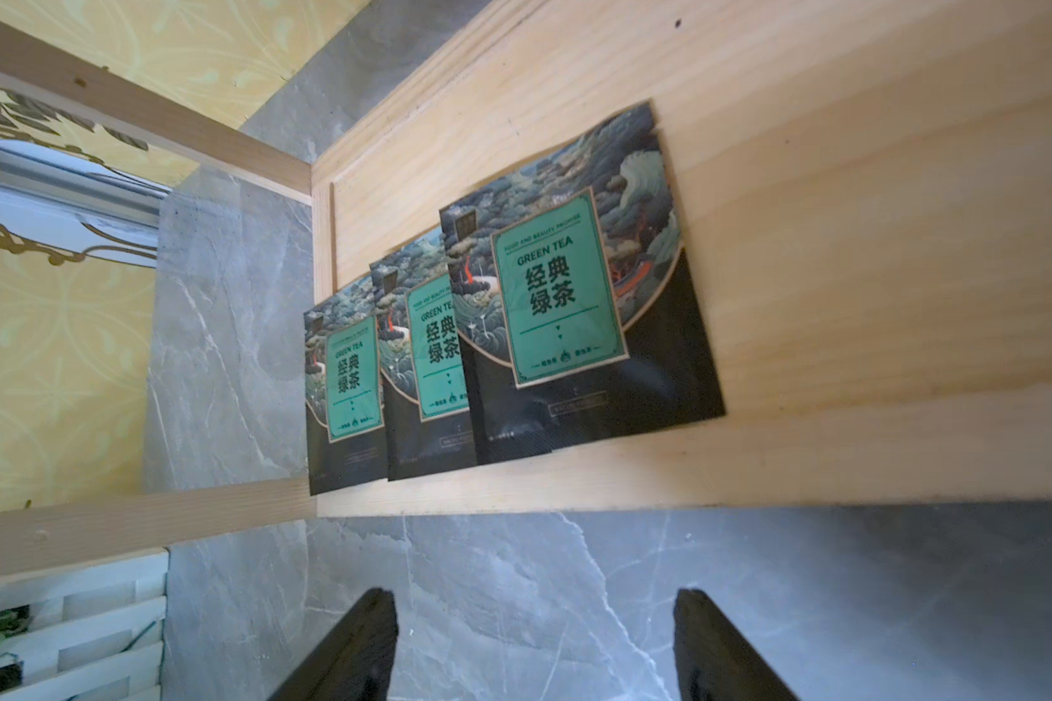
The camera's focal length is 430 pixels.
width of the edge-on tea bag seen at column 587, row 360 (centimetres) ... 8.1
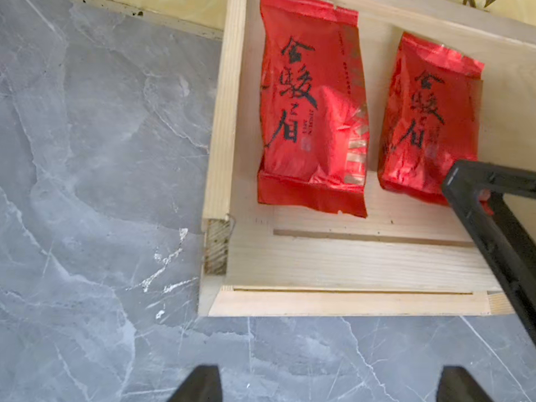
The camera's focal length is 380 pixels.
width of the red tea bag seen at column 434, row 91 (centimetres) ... 5.0
